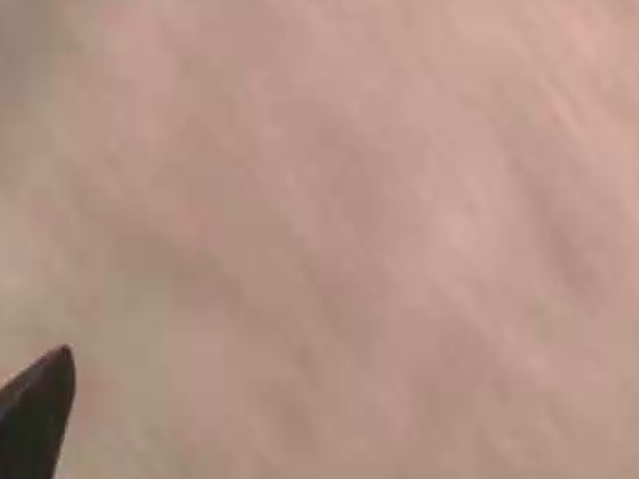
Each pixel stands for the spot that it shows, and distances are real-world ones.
The distance separating the point at (x=302, y=80) and the point at (x=510, y=326) is roughly 119 millimetres.
Seen from the camera, the point at (x=510, y=326) lies at a depth of 296 millimetres.
The point at (x=29, y=430) is at a depth of 112 millimetres.
Between the point at (x=68, y=276) and the point at (x=490, y=237), the distance is 172 millimetres.
